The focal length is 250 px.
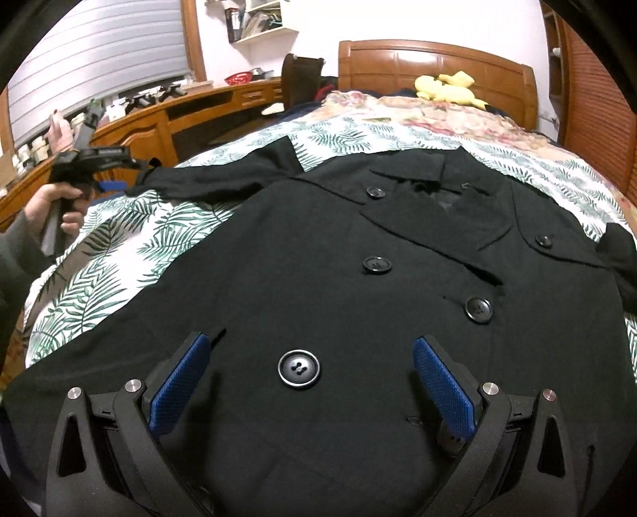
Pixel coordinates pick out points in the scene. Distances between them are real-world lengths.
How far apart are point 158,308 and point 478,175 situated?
433mm

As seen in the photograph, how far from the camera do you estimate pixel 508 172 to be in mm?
357

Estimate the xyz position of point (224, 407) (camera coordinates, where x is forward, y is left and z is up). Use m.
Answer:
(0.108, 0.045, -0.075)

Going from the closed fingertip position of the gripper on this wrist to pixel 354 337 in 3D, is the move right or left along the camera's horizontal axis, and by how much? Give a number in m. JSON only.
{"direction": "right", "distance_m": 0.025}

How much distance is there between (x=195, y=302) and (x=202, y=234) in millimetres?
119

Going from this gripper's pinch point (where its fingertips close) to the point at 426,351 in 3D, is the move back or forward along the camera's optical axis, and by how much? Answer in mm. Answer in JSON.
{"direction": "back", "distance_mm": 35}

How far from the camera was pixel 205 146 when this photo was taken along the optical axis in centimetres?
122.2

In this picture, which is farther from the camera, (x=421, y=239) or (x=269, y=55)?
(x=269, y=55)

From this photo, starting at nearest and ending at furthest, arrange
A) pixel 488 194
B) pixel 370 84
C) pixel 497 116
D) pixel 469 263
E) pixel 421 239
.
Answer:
pixel 469 263
pixel 421 239
pixel 488 194
pixel 497 116
pixel 370 84

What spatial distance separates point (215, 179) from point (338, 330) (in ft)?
1.027

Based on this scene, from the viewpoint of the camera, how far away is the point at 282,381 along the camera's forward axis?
0.398 feet

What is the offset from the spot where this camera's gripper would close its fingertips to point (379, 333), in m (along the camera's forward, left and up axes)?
(0.012, -0.040, -0.005)

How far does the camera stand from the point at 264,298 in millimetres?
170

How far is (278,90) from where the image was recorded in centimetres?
152.6

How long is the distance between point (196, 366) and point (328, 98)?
153.1 cm

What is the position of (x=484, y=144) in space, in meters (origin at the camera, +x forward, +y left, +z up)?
(0.527, -0.514, 0.355)

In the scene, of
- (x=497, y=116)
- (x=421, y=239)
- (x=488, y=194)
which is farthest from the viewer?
(x=497, y=116)

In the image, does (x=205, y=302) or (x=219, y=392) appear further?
(x=205, y=302)

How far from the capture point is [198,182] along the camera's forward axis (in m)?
0.362

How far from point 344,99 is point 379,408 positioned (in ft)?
4.984

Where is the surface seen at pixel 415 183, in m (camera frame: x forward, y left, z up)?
(0.290, -0.137, 0.107)

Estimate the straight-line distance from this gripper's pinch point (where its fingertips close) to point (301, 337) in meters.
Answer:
0.018

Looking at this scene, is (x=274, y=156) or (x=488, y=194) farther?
(x=274, y=156)

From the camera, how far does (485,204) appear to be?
0.243 meters

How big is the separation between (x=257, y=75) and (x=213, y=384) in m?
2.235

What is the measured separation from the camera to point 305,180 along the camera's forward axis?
0.288m

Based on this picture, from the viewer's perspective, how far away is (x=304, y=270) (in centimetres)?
19.0
